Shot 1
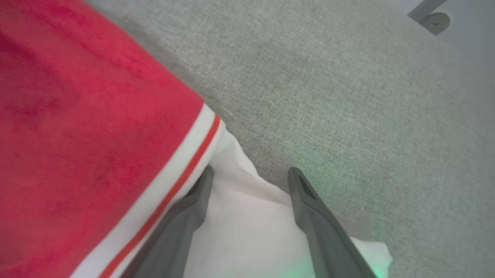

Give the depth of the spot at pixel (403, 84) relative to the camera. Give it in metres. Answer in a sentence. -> The distance between the lens and the spot at pixel (403, 84) is 0.138 m.
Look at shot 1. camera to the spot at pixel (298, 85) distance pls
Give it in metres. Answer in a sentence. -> Looking through the camera, the spot at pixel (298, 85) is about 0.127 m away.
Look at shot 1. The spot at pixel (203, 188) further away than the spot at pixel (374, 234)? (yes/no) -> No.
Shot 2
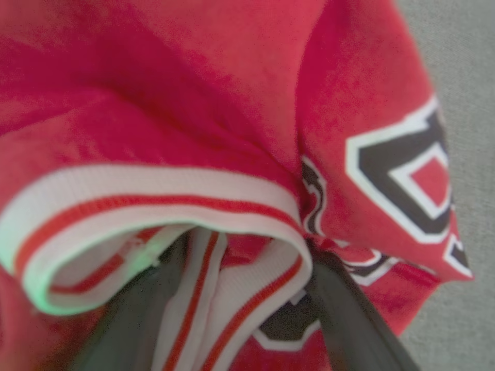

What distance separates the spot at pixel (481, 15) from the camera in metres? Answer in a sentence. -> The spot at pixel (481, 15) is at a depth of 0.166 m.
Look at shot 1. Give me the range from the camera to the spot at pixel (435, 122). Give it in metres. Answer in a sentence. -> Seen from the camera, the spot at pixel (435, 122) lies at a depth of 0.136 m.
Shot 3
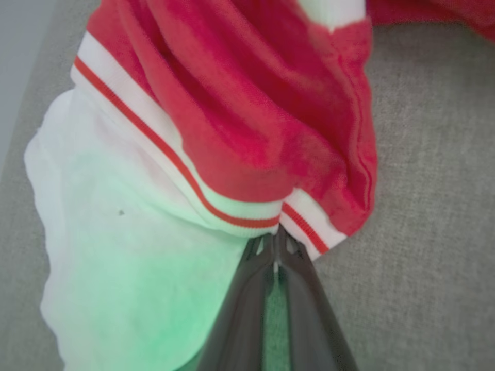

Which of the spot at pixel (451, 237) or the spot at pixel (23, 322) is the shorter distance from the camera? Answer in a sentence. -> Between the spot at pixel (451, 237) and the spot at pixel (23, 322), the one closer to the camera is the spot at pixel (451, 237).
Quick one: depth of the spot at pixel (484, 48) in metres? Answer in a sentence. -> The spot at pixel (484, 48) has a depth from the camera of 0.081 m.
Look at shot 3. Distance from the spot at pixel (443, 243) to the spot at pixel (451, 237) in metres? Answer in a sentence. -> The vector from the spot at pixel (451, 237) to the spot at pixel (443, 243) has a length of 0.004 m.
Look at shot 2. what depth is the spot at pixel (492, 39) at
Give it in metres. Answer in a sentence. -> The camera sees the spot at pixel (492, 39) at a depth of 0.162 m.
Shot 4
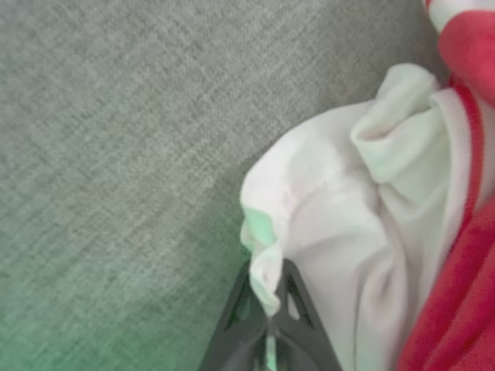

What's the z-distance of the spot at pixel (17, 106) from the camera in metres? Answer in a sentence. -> The spot at pixel (17, 106) has a depth from the camera of 0.085 m.
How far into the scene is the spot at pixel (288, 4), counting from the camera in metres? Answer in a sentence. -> Along the camera's viewing axis, the spot at pixel (288, 4) is 0.111 m out.
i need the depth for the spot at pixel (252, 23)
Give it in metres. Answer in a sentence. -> The photo places the spot at pixel (252, 23) at a depth of 0.105 m.
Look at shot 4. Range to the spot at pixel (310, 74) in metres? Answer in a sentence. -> The spot at pixel (310, 74) sits 0.112 m from the camera.
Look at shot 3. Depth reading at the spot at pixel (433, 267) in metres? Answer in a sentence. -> The camera is separated from the spot at pixel (433, 267) by 0.082 m.
